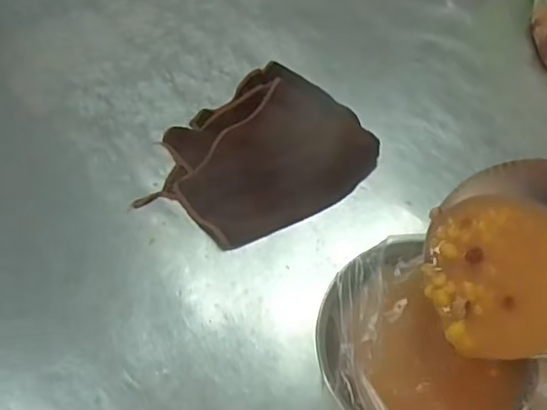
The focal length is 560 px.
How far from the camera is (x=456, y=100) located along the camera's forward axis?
0.576 m

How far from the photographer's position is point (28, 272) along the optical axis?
1.579 ft

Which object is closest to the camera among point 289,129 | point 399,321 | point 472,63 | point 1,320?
point 399,321

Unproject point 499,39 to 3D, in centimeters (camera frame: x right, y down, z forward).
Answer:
(25.8, -19.0, 63.5)

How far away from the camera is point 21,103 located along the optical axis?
24.66 inches

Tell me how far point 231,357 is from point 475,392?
0.187 meters

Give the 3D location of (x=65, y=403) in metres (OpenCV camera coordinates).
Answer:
(-0.155, 0.148, 0.427)

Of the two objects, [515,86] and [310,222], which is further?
[515,86]

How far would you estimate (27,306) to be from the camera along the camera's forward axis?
466mm

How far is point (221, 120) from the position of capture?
0.560 meters

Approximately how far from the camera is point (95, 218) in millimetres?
519

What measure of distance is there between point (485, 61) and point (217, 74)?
29.5cm

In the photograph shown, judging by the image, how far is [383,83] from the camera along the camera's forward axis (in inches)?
23.36

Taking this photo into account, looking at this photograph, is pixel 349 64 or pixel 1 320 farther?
pixel 349 64

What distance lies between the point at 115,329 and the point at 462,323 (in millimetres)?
276

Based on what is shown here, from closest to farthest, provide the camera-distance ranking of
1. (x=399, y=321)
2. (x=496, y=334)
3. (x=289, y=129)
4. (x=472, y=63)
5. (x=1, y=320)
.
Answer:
(x=496, y=334)
(x=399, y=321)
(x=1, y=320)
(x=289, y=129)
(x=472, y=63)

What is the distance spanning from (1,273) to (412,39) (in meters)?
0.479

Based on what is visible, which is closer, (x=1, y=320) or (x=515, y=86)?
(x=1, y=320)

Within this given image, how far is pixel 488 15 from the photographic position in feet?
2.157

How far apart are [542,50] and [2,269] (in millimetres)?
575

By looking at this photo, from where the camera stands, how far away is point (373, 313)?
1.179 ft

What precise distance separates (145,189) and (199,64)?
0.175 metres

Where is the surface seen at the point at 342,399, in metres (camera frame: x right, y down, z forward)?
(0.040, 0.114, 0.329)
